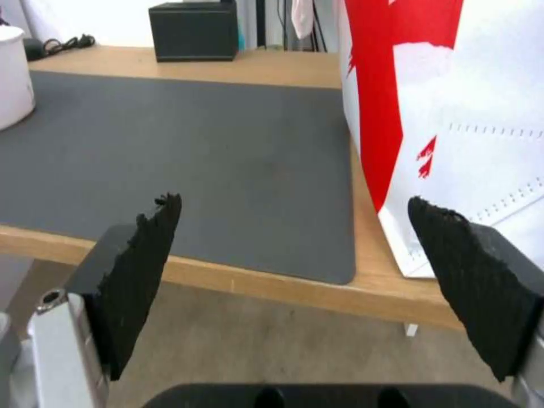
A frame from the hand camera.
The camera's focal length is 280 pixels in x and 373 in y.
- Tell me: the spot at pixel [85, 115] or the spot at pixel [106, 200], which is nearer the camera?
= spot at pixel [106, 200]
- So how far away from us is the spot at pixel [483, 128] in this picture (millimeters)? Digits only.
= 190
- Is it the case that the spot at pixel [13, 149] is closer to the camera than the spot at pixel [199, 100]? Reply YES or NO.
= YES
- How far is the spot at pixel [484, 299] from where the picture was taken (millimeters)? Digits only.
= 85
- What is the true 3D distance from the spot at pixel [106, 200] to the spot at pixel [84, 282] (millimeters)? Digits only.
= 279
